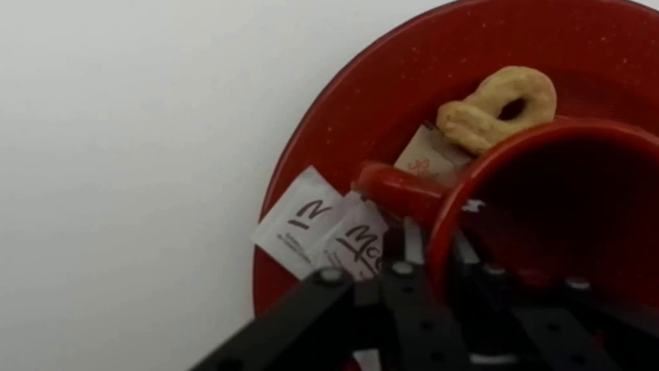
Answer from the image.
**is the camera less than 10 cm away from the handle at (400, 189)
(yes/no)**
No

**What's the distance to the spot at (43, 174) from the camera position, in cm? Roughly is fine. Reply in plain English.**
22 cm or so.

**From the camera's point of view, is the spot at (104, 360) or the spot at (634, 322) farther away? Reply in plain English.**
the spot at (104, 360)

**Guess how far the spot at (207, 235) is from the lens. (Unit: cm) Roughly is fine. Reply in plain English.**
22 cm, roughly.

